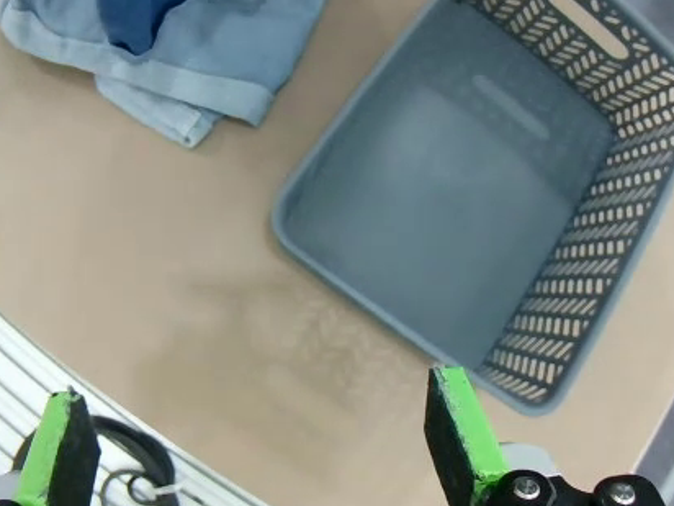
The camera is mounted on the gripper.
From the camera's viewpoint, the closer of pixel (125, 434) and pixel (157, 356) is pixel (157, 356).
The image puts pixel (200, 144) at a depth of 0.46 m.
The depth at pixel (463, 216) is 0.48 m.
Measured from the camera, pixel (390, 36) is 0.49 m away.
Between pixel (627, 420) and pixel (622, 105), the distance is 0.29 m.
